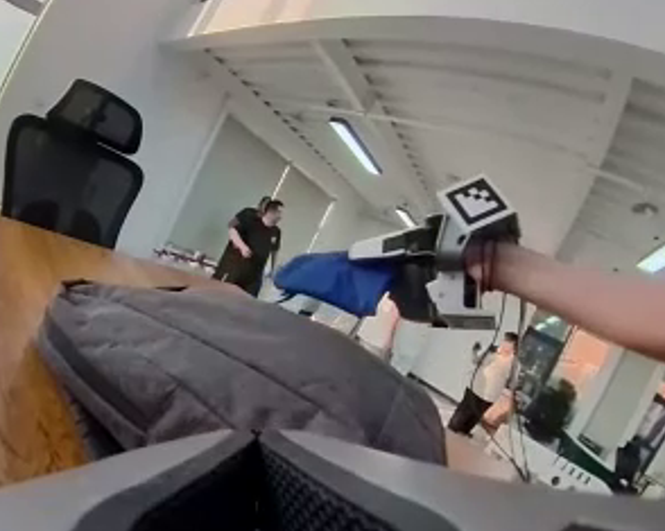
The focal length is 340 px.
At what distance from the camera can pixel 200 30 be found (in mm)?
2604

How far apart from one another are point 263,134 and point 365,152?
1.662m

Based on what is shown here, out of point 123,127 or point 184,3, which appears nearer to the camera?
point 123,127

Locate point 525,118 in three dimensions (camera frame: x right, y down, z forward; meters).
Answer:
(1.518, -1.097, 2.448)

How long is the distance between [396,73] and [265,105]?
92.68 inches

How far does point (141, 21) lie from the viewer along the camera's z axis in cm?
268.7

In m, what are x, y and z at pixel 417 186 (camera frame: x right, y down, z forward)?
(1.153, -1.050, 4.599)

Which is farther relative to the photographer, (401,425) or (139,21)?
(139,21)

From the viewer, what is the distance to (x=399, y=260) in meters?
0.409

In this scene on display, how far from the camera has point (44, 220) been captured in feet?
2.749

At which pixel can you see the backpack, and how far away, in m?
(225, 355), 0.228 m

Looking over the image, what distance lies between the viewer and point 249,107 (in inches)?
166.12

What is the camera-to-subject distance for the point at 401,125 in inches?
138.44

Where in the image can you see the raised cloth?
(335, 279)

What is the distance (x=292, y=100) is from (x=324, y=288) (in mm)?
4120

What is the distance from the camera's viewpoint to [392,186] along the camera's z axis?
16.364ft

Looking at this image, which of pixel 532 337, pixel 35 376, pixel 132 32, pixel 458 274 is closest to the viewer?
pixel 35 376

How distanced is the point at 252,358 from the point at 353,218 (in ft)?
16.448

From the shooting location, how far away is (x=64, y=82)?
2.343 meters
